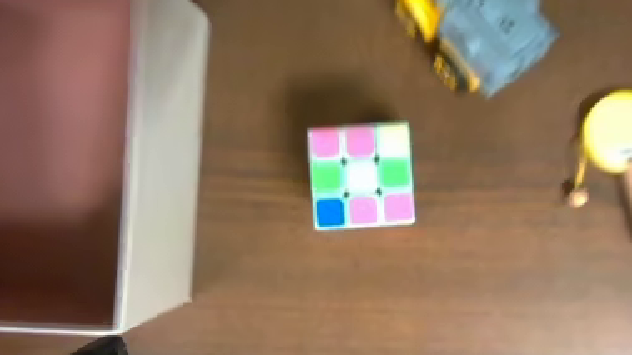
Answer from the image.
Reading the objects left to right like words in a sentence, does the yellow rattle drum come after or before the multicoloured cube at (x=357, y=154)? After
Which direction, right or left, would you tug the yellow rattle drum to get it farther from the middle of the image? Right
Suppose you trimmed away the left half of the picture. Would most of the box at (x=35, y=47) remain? No
